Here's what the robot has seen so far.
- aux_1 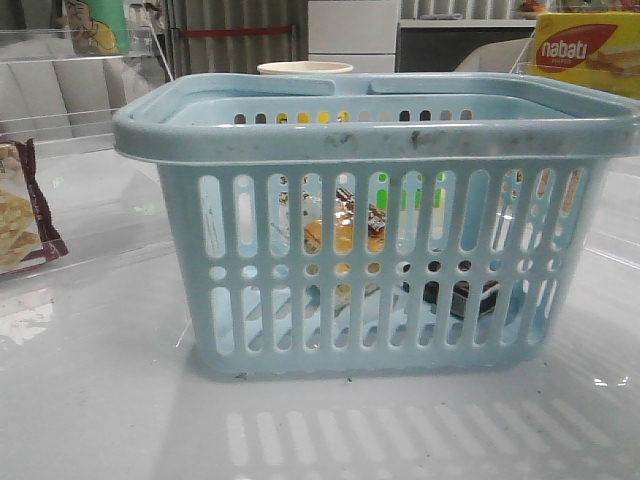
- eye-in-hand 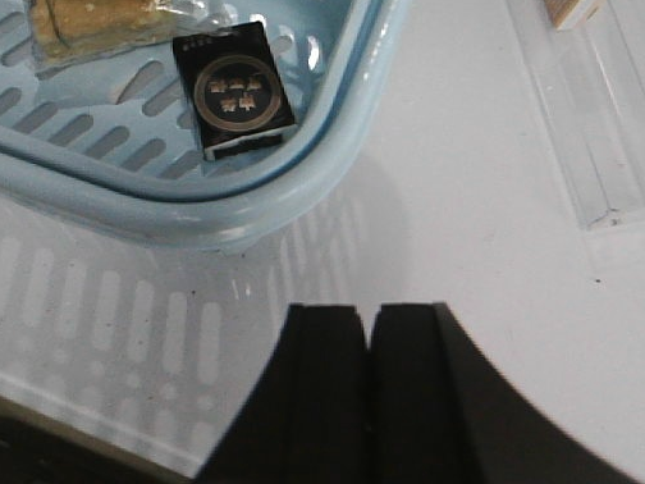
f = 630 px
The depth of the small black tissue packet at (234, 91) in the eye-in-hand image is 36.6 centimetres.
